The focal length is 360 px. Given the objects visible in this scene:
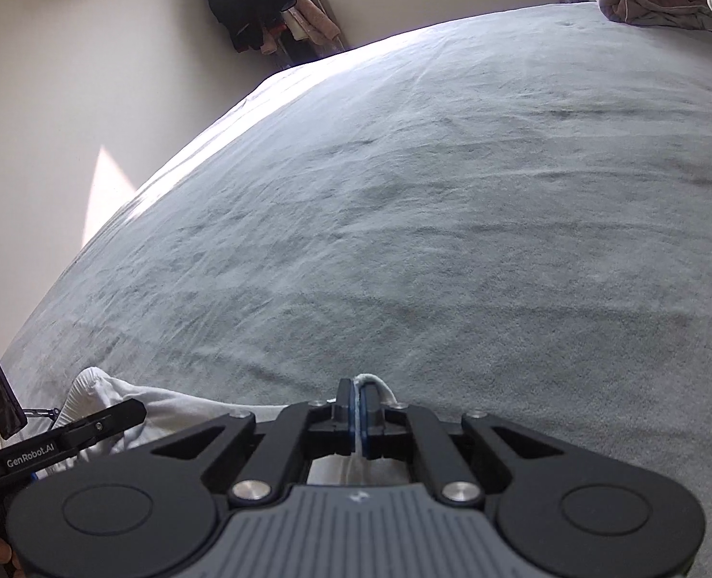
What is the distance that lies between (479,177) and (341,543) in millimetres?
256

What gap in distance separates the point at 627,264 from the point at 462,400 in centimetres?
11.1

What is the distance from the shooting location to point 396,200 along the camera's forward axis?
0.271m

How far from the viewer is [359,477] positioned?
122 millimetres

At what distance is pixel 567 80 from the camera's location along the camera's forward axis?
0.315 m

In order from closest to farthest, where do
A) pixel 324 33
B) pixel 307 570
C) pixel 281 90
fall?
pixel 307 570
pixel 281 90
pixel 324 33

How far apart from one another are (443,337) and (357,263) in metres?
0.089

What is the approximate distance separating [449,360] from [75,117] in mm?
2041

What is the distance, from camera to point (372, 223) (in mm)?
262

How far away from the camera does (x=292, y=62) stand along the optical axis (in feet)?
7.281

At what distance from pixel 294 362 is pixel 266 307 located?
64 millimetres

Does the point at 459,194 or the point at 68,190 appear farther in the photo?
the point at 68,190

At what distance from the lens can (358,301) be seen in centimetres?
21.0

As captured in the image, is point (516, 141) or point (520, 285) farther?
point (516, 141)

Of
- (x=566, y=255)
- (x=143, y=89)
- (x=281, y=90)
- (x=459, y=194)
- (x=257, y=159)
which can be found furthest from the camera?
(x=143, y=89)

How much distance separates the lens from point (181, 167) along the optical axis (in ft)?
3.022

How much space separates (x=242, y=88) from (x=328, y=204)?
7.795 feet

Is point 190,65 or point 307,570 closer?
point 307,570

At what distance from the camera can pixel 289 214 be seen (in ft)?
1.103

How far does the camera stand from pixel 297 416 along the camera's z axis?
0.297 ft

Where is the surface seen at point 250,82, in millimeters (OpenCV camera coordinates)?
(-753, -1480, 2175)

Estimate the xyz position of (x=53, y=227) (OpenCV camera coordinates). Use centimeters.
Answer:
(-143.0, -30.4, 121.9)

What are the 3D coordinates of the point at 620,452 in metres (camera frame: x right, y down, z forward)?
(0.096, 0.058, 0.092)
